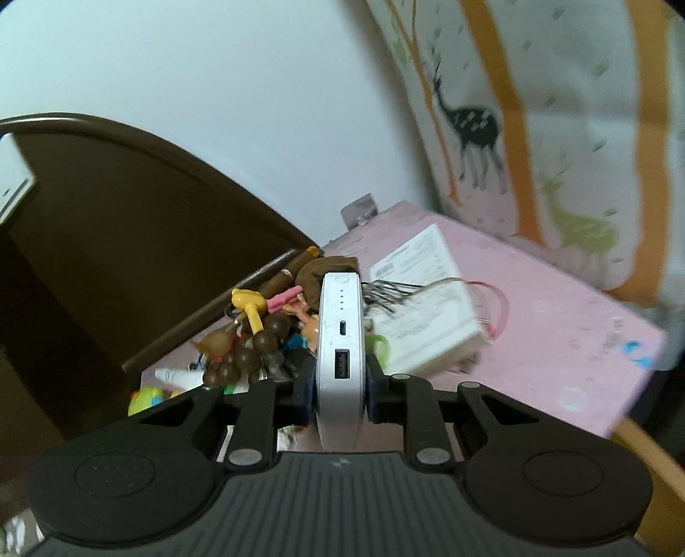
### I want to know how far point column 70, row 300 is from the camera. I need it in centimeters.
Around 30.6 centimetres

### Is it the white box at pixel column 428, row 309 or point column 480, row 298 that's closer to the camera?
The white box at pixel column 428, row 309

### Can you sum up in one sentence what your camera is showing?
My black gripper is holding a slim white device in front of a pale pink surface cluttered with small colourful items, with a curtain and a large dark brown curved panel nearby.

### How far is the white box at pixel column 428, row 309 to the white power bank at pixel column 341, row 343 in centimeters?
Around 12.8 centimetres

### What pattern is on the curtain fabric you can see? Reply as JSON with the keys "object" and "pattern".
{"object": "curtain", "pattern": "deer and orange tree trunks on a pale background"}

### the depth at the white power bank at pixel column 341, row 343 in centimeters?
Around 11.8 centimetres

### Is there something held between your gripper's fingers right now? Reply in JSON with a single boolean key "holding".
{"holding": true}

